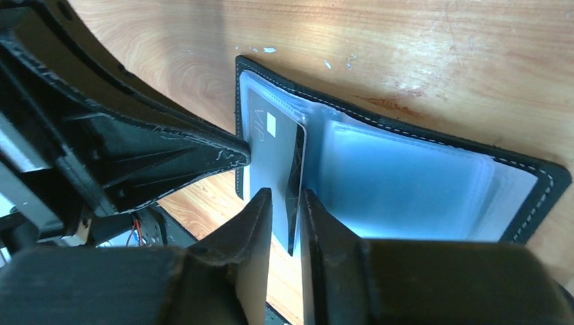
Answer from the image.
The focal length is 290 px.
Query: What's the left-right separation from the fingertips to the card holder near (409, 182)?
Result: 5.3 cm right.
